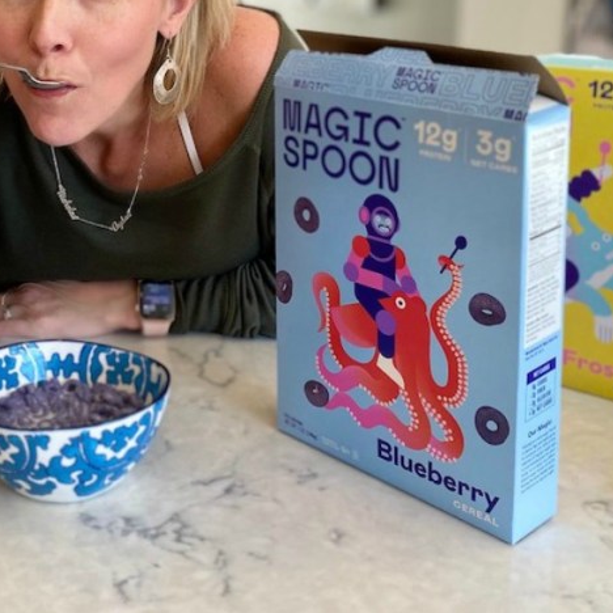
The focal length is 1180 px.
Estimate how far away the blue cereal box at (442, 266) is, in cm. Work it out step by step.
Edge pixels: (422, 54), (410, 494)
Physical size ≈ 29.5 cm
Apparent size = √((422 - 410)² + (494 - 54)²) = 440 px
Depth = focal length × physical size / apparent size = 1180 × 29.5 / 440 = 79.1 cm
